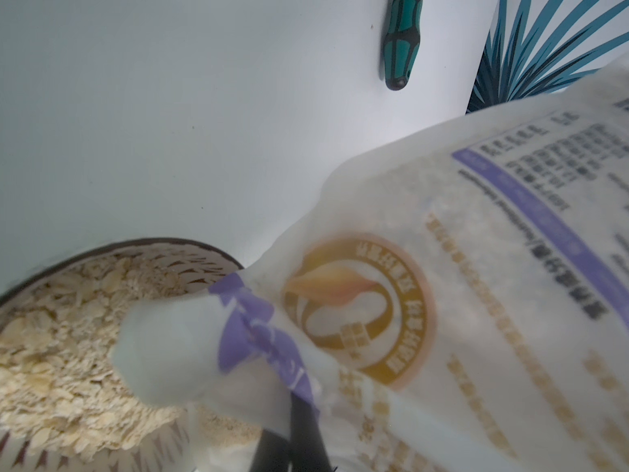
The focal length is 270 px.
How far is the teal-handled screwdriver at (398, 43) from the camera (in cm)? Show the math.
Physical span: about 3.0 cm
Edge pixels: (383, 43), (418, 45)
Apparent span = sqrt((418 - 383)^2 + (45 - 43)^2) = 35 px
Distance from the camera = focal length * physical span / apparent span = 270 * 3.0 / 35 = 23.1 cm
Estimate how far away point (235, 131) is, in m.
0.161
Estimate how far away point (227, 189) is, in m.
0.167
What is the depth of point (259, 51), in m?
0.159
